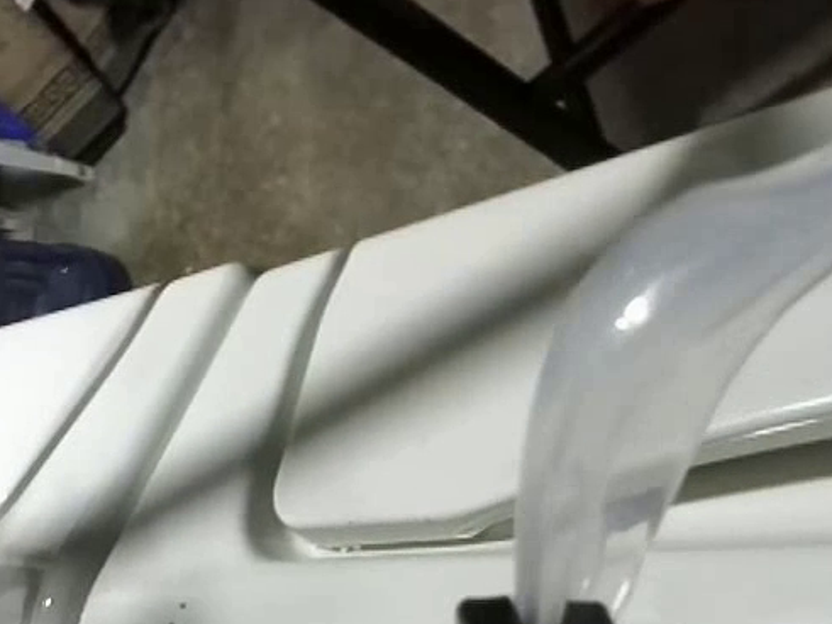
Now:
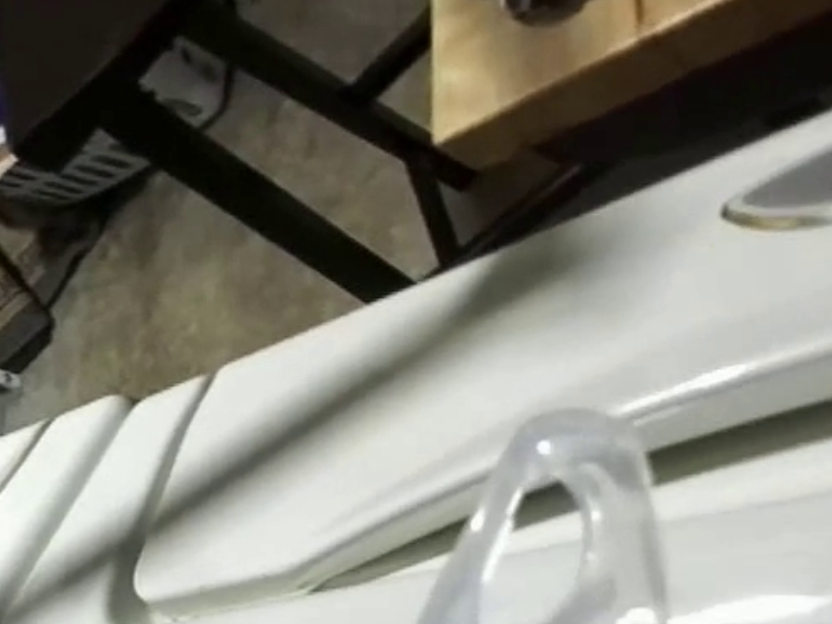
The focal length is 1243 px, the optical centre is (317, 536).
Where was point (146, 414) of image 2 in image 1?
[272, 288]
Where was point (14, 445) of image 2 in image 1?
[124, 310]
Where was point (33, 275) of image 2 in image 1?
[103, 58]
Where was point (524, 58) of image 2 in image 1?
out of view
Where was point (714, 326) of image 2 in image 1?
out of view
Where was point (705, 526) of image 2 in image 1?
out of view
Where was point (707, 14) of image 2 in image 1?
out of view
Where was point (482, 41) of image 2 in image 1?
out of view
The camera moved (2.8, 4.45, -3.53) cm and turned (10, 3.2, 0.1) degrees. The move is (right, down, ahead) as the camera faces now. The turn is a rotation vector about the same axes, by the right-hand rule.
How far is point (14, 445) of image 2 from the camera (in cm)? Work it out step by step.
Match in image 1: (124, 310)
Lens distortion: small
With the camera's turn undone = (124, 310) rotated by (-10, -3.2, -0.1) degrees = (56, 529)
Parallax in y = 529 - 445 = 84 px
Pixels from centre = 529 - 536 = -7 px
Depth = (focal length × move down - pixels from centre × move ahead) / parallax = (1243 × 4.45 - (-7) × (-3.53)) / 84 = (5531.35 - 24.71) / 84 = 5506.64 / 84 = 65.6 cm
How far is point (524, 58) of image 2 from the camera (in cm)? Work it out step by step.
Match in image 1: out of view, so can't triangulate
Estimated depth ≈ 53.3 cm
